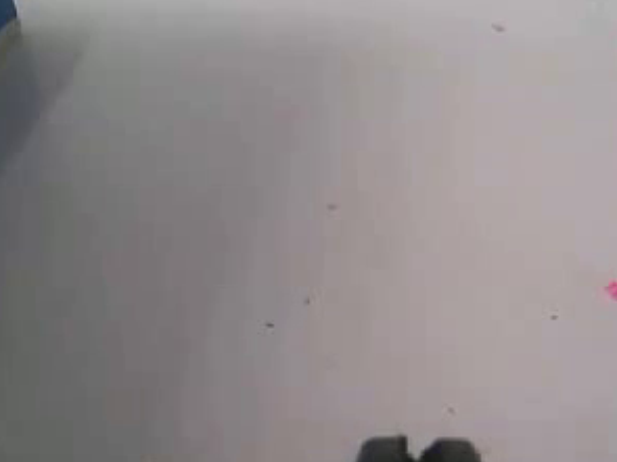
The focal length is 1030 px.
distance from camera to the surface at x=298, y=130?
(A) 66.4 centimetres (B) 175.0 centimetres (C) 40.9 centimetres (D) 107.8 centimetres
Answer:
C
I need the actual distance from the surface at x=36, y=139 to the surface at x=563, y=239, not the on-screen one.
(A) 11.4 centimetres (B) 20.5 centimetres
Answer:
B
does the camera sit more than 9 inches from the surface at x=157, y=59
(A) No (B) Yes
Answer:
B
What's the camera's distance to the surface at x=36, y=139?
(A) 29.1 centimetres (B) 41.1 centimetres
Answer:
B
